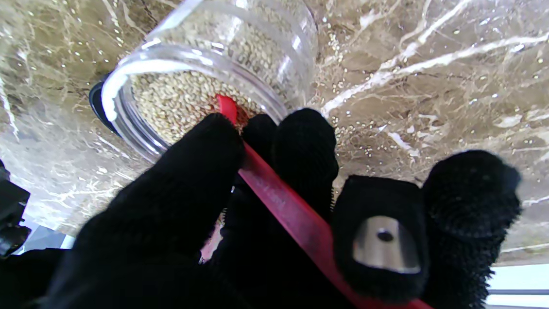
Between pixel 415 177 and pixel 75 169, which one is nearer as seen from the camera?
pixel 415 177

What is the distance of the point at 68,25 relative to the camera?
0.195 metres

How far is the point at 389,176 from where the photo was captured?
0.859 feet

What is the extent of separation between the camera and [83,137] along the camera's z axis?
30.3cm

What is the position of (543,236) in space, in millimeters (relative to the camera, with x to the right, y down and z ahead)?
(335, 102, 307)

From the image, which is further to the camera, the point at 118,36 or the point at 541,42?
the point at 118,36

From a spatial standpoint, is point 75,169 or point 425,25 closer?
point 425,25

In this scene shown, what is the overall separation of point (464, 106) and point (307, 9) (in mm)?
131

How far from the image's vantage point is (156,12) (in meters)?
0.175

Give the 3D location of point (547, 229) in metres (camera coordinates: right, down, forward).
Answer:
(0.325, 0.089, 0.294)

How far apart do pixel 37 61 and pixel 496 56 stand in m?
0.338

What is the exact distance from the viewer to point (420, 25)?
0.150 m

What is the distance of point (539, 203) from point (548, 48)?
197 millimetres

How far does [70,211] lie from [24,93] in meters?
0.339

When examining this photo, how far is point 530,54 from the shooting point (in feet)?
0.492

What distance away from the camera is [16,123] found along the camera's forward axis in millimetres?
305

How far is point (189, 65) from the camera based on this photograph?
0.318 ft
